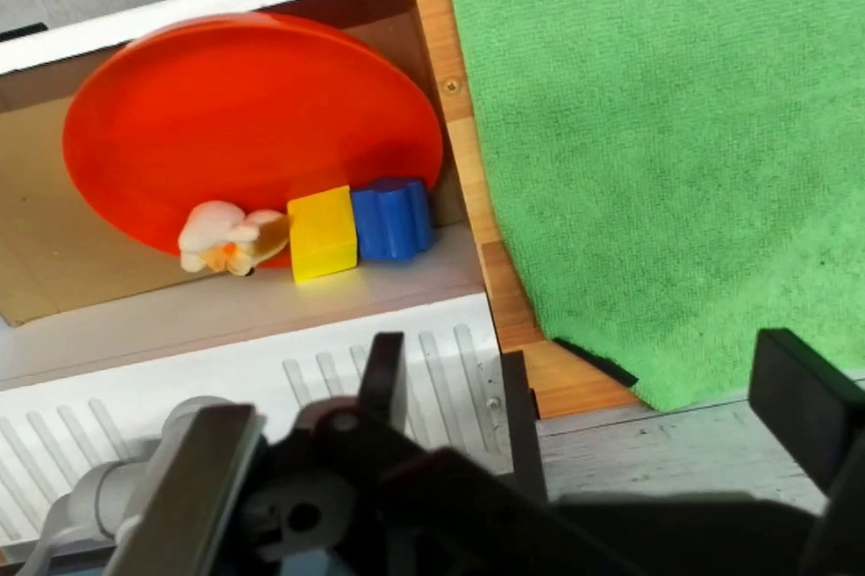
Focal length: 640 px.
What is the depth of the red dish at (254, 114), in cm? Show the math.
Real size ≈ 17.1 cm
Edge pixels: (66, 167), (408, 79)
Size in pixels = √((408 − 66)² + (167 − 79)²) = 353 px
Depth = focal length × real size ÷ size in pixels = 640 × 17.1 ÷ 353 = 31.0 cm
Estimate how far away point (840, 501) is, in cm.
8.1
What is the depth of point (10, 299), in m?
0.427
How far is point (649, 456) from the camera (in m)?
0.355
